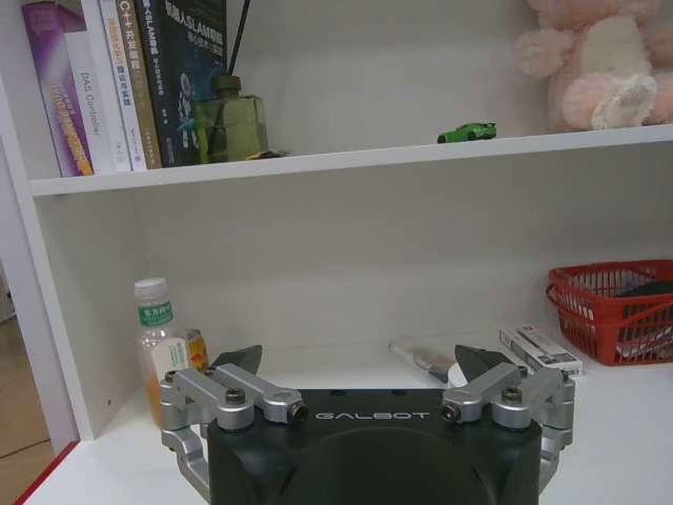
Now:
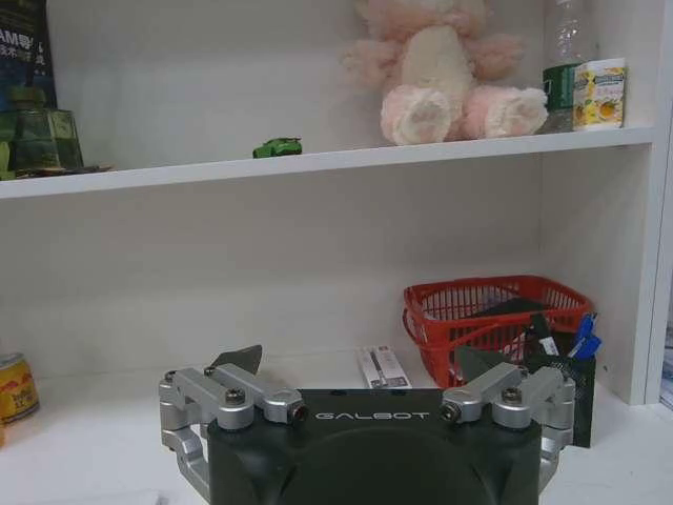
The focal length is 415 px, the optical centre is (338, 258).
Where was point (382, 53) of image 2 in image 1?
[563, 42]
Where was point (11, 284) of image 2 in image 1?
[169, 266]
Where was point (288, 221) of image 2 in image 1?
[437, 206]
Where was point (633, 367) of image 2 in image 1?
out of view
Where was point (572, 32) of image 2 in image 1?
out of view
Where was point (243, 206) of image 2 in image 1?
[395, 192]
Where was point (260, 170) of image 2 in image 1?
[484, 151]
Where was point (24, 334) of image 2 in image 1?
[178, 313]
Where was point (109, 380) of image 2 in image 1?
[260, 358]
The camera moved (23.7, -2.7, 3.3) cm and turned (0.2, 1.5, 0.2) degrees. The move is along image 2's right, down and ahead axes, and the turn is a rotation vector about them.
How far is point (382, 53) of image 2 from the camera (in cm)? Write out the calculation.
Match in image 1: (563, 42)
Lens distortion: small
With the camera's turn undone = (563, 42) rotated by (-0.2, -1.5, -0.2) degrees = (548, 46)
Parallax in x = 548 - 382 = 166 px
Pixels from centre = 548 - 338 = 210 px
Depth = (focal length * move right - pixels from centre * move ahead) / parallax = (415 * 23.7 - 210 * 3.3) / 166 = (9835.5 - 693) / 166 = 9142.5 / 166 = 55.1 cm
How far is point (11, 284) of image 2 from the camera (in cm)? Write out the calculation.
Match in image 1: (169, 266)
Lens distortion: small
With the camera's turn undone = (169, 266) rotated by (-0.2, -1.5, -0.2) degrees = (156, 268)
Parallax in x = 156 - 11 = 145 px
Pixels from centre = 156 - 338 = -182 px
Depth = (focal length * move right - pixels from centre * move ahead) / parallax = (415 * 23.7 - (-182) * 3.3) / 145 = (9835.5 - (-600.6)) / 145 = 10436.1 / 145 = 72.0 cm
